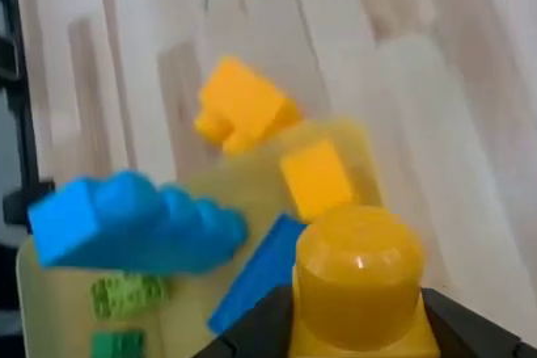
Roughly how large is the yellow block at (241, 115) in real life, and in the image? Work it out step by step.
Actual size ~ 5.8 cm
Edges: (220, 145), (267, 80)
Apparent size = sqrt((267 - 220)**2 + (145 - 80)**2) = 80 px
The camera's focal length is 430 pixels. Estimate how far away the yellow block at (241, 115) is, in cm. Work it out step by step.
Depth = focal length * actual size / apparent size = 430 * 5.8 / 80 = 31.2 cm
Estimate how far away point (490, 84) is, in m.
0.277
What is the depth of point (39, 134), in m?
0.391
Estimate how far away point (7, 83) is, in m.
0.392
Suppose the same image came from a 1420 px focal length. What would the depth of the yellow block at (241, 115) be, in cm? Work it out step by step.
Depth = focal length * actual size / apparent size = 1420 * 5.8 / 80 = 103.0 cm
